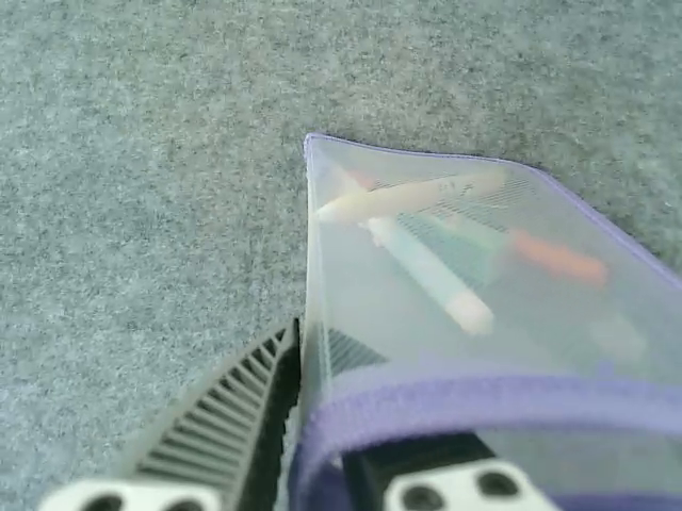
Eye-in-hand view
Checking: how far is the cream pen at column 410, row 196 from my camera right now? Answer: Approximately 25.4 centimetres.
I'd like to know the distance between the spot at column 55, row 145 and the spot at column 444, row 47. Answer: It comes to 23.9 centimetres.
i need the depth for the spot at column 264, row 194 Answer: Around 27.8 centimetres.
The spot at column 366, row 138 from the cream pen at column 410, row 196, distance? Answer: They're about 5.0 centimetres apart.
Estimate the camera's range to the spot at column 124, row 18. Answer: About 30.0 centimetres from the camera.
